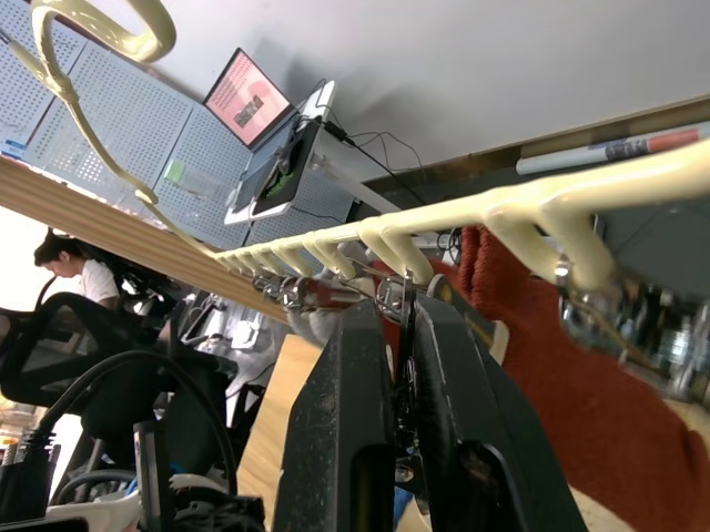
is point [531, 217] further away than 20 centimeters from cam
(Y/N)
N
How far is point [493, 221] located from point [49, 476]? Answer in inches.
My estimate is 8.8 inches.
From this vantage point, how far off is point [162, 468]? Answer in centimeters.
Close to 19.8 centimeters.
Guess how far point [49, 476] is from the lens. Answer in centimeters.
Depth: 19.2 centimeters.
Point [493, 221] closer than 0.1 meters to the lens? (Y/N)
Y
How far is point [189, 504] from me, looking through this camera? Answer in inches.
Depth: 7.9 inches.
